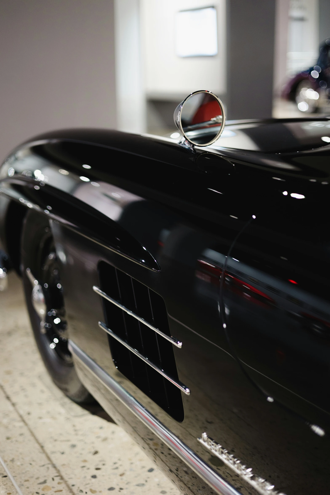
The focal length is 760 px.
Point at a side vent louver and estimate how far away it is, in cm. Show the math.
Location: (140, 338)
Opposite edges: (103, 261), (177, 420)
Size in the image = √((177 - 103)² + (420 - 261)²) = 175 px
Actual size ≈ 36.8 cm
Distance = focal length · actual size / size in the image = 760 · 36.8 / 175 = 159.8 cm
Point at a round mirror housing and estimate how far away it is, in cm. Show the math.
Location: (200, 118)
Opposite edges: (200, 145), (201, 91)
Size in the image = √((201 - 200)² + (145 - 91)²) = 54 px
Actual size ≈ 12.6 cm
Distance = focal length · actual size / size in the image = 760 · 12.6 / 54 = 177.3 cm
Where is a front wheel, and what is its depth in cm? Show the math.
Location: (49, 306)
Opposite edges: (28, 212), (74, 401)
Size in the image = √((74 - 28)² + (401 - 212)²) = 195 px
Actual size ≈ 54.7 cm
Distance = focal length · actual size / size in the image = 760 · 54.7 / 195 = 213.2 cm
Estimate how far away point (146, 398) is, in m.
1.604
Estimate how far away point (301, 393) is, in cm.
121.1
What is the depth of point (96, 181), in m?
1.684
